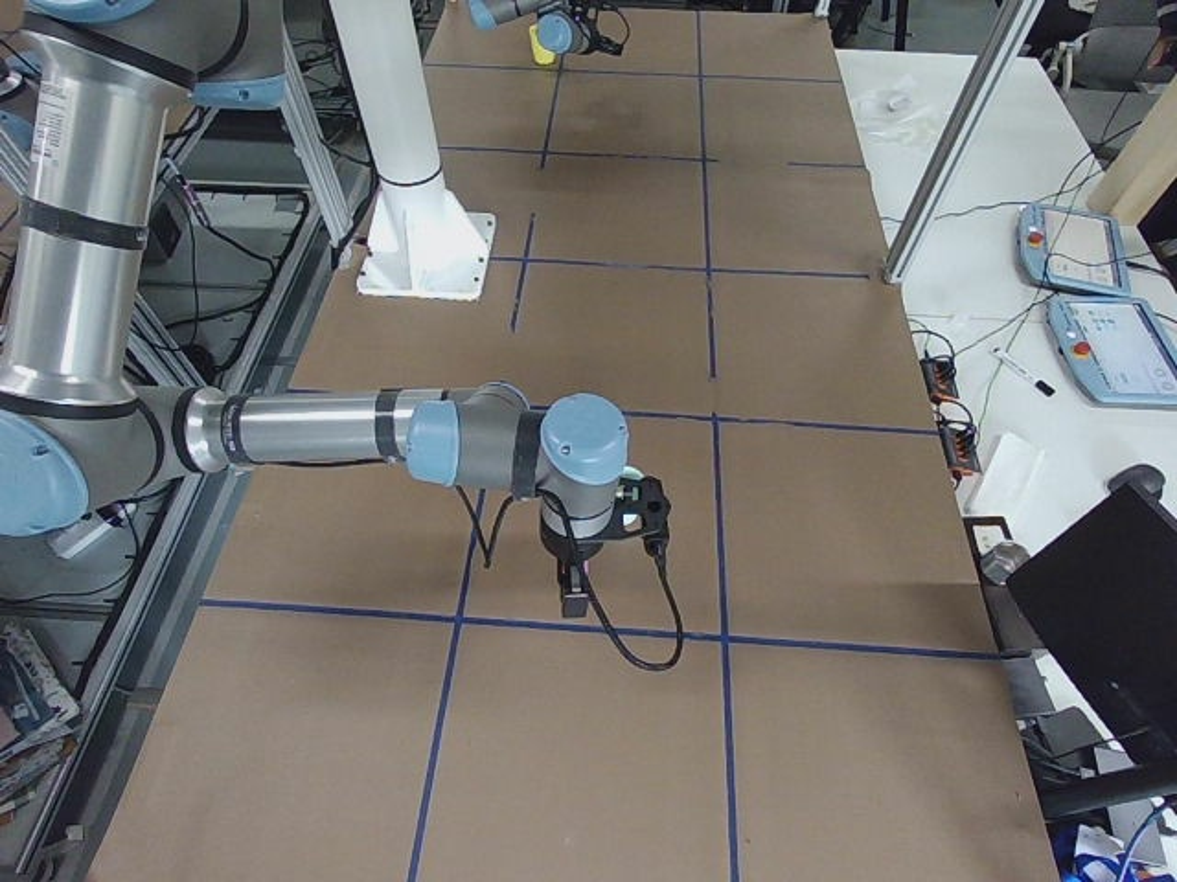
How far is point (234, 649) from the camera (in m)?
0.999
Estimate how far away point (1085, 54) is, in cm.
260.5
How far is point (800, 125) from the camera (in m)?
1.792
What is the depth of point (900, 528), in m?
1.112
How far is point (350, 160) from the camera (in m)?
1.330
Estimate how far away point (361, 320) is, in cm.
138.0
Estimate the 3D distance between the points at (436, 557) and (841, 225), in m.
1.165
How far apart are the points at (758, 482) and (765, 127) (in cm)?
109.8
